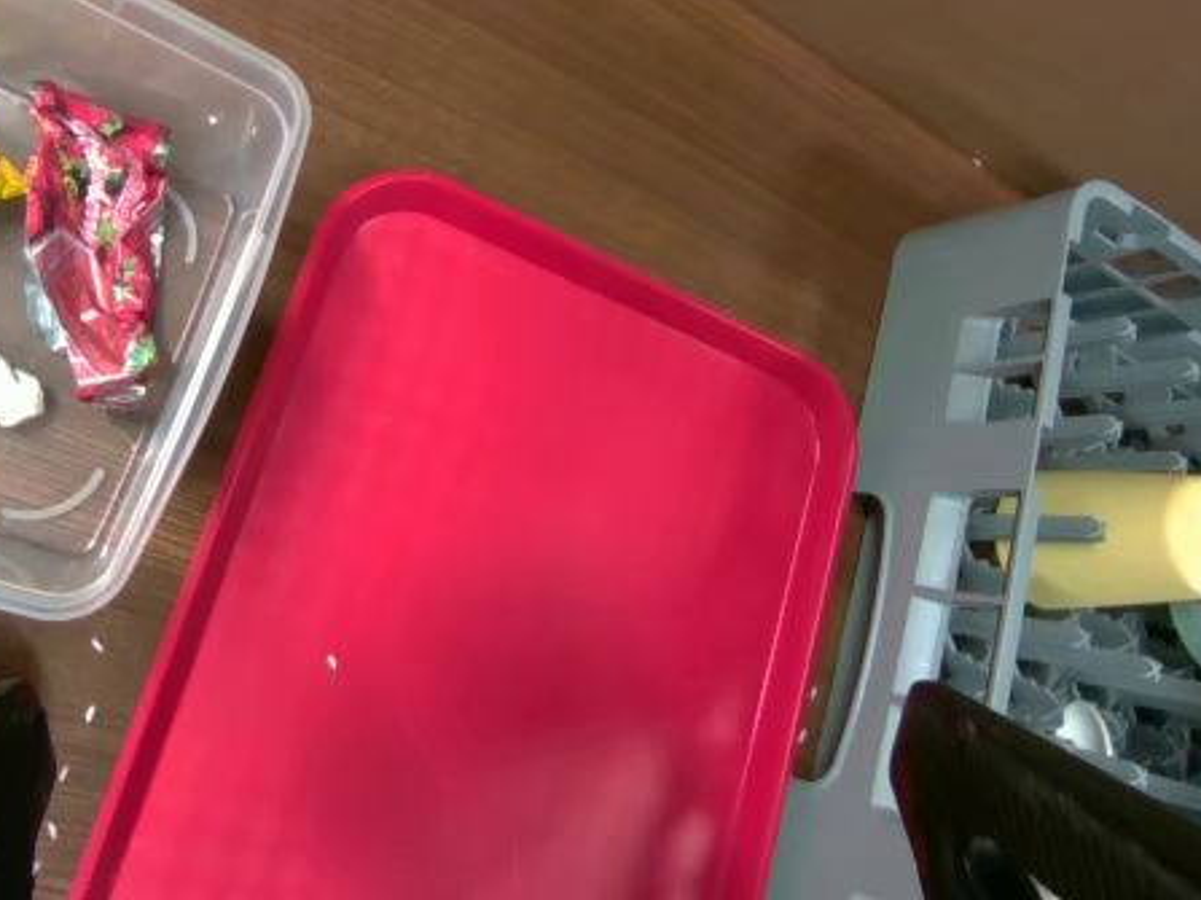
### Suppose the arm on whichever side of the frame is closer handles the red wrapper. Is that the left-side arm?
yes

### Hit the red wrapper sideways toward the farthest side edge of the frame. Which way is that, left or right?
right

